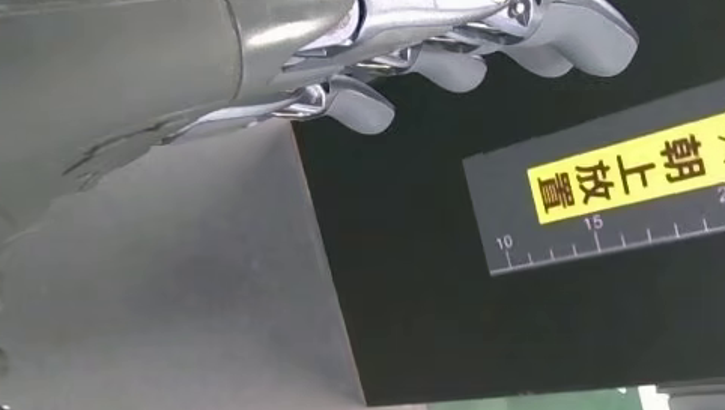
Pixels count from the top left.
In this photo, of the surface at 698,152 and the surface at 149,371, the more distant one is the surface at 149,371.
The surface at 671,320 is at a depth of 8.0 inches.
The distance between the camera and the surface at 170,171 comes out to 10.1 inches.
Measured from the camera, the surface at 348,203 is 11.6 inches away.
The range from the camera to the surface at 578,155 is 8.6 inches.
The distance from the surface at 578,155 to the surface at 149,371 is 6.5 inches.
The camera is separated from the surface at 680,352 by 7.9 inches.
